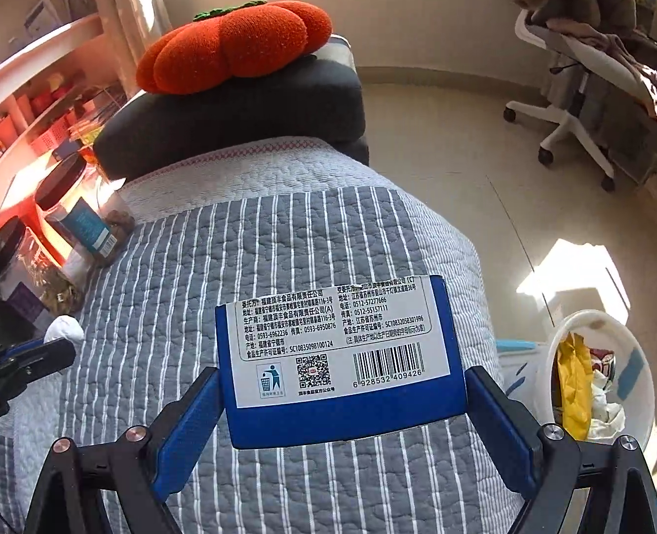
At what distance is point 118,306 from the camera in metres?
0.33

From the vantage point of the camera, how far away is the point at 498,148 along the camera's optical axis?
92.3 centimetres

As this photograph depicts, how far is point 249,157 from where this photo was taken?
469 millimetres

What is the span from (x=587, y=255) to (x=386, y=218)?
710 millimetres

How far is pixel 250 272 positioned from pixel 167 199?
0.22 metres

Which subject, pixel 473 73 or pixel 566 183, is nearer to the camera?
pixel 566 183

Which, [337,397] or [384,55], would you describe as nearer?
[337,397]

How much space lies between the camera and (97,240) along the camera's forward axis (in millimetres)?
334

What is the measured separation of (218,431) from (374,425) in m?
0.22

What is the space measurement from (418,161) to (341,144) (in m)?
0.46

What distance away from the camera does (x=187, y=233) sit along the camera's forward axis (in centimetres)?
37.7

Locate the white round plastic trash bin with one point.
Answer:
(639,372)

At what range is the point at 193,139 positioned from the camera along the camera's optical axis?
18.61 inches

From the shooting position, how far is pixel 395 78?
127.0 centimetres

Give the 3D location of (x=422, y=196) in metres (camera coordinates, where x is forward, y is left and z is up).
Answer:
(0.787, -0.253, 0.195)

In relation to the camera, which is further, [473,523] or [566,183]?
[566,183]

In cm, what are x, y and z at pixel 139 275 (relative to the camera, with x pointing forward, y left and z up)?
(35.0, 25.3, -0.8)

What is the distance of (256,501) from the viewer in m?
0.20

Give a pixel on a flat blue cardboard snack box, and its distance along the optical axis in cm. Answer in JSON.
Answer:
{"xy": [338, 358], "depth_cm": 10.0}
